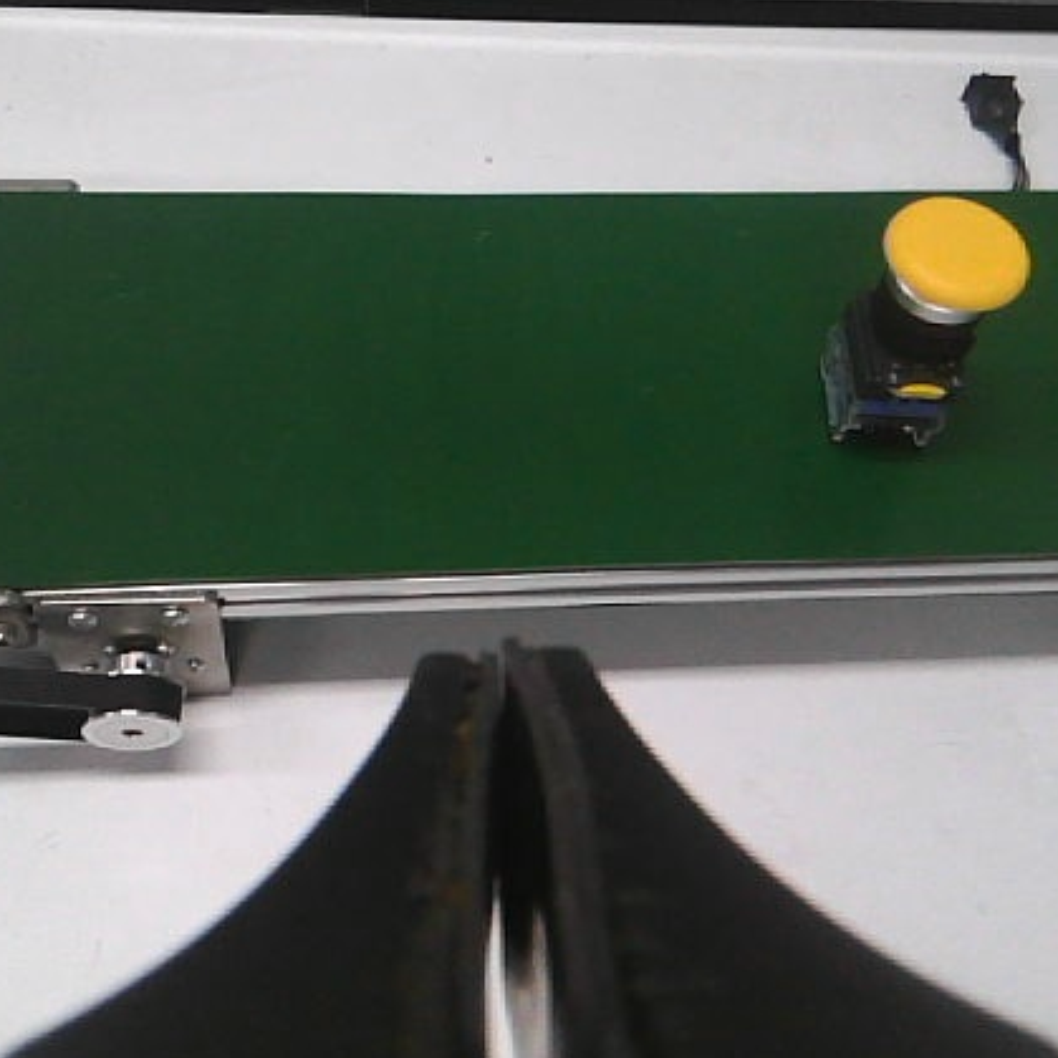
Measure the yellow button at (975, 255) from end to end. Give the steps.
True span ≈ 3.7 cm
Edge pixels: (885, 255), (1028, 255)
Apparent span = 1028 − 885 = 143 px
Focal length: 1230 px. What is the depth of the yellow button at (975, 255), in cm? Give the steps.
Depth = focal length × true span / apparent span = 1230 × 3.7 / 143 = 31.8 cm
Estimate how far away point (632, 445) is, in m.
0.375
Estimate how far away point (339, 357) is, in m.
0.386
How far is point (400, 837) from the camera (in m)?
0.083
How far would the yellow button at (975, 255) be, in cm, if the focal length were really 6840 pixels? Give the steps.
Depth = focal length × true span / apparent span = 6840 × 3.7 / 143 = 177.0 cm
